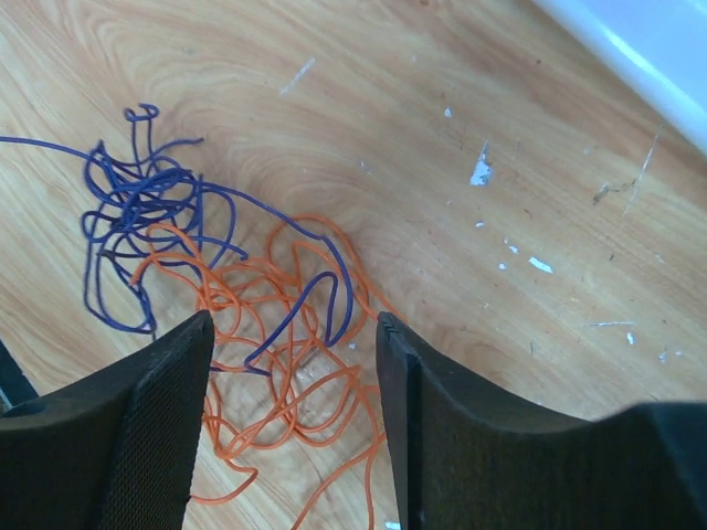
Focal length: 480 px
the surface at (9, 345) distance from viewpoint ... 0.248 metres
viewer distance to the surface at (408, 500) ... 0.101 metres
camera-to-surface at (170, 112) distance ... 0.233 metres
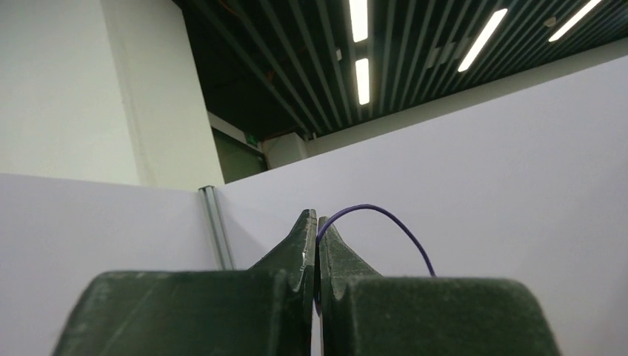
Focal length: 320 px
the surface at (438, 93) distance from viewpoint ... 4.091 metres
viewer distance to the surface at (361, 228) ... 0.717 metres
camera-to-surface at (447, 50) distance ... 3.126 metres
